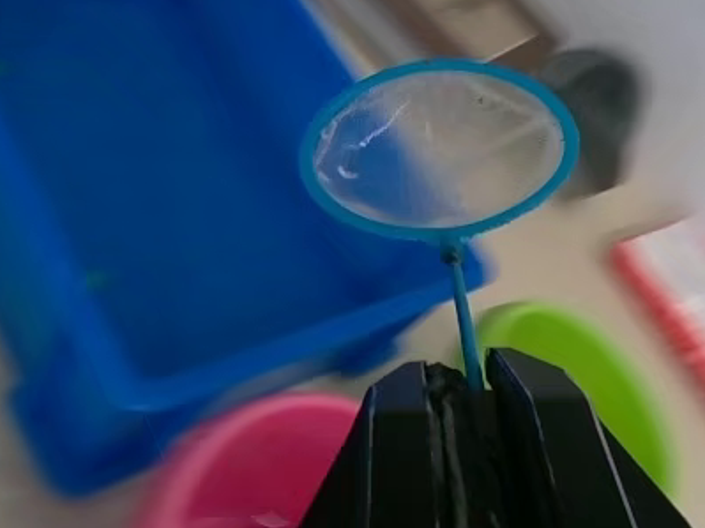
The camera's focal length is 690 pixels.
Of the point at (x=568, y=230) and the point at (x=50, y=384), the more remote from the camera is the point at (x=568, y=230).
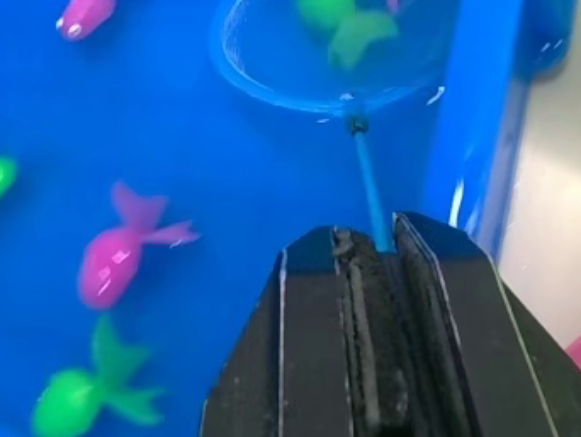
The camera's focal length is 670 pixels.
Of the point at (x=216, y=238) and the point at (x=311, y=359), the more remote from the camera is the point at (x=216, y=238).
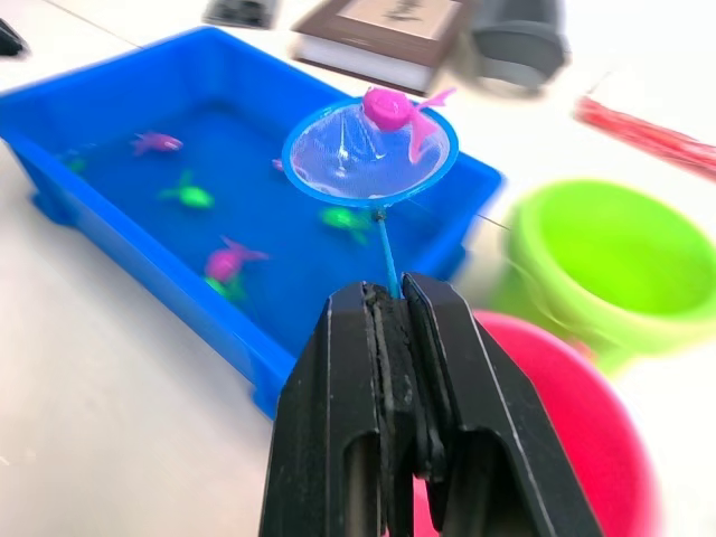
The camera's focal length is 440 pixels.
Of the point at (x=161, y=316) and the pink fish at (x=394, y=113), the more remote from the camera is the point at (x=161, y=316).
